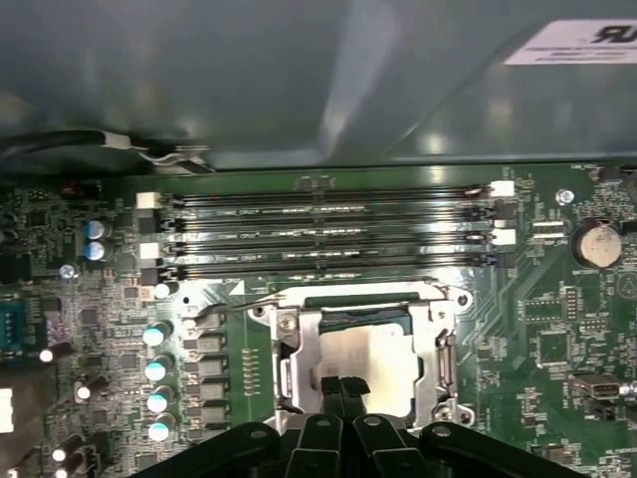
the case wall at x=300, y=81 depth estimate: 0.095 m
camera-nearest of the spot at pixel x=19, y=375 and the spot at pixel x=89, y=140: the spot at pixel x=89, y=140
the cpu cover at x=300, y=340 distance to camera: 0.172 m
the case wall at x=300, y=81 / the cpu cover at x=300, y=340 distance: 0.112 m
distance camera to the spot at pixel x=184, y=67: 0.086 m
the spot at pixel x=425, y=76 camera range: 0.085 m
camera range to the spot at pixel x=100, y=71: 0.086 m
the spot at pixel x=250, y=31 distance to camera: 0.073 m
